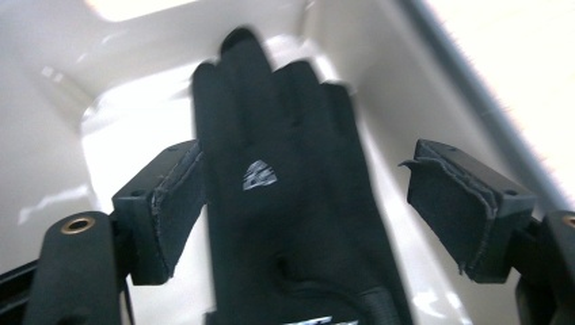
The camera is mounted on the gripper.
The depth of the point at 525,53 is 25 centimeters.
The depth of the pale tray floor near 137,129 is 23 centimeters.
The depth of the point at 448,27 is 25 centimeters.
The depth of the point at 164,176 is 8 centimeters.
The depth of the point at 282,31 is 26 centimeters.
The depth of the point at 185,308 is 19 centimeters.
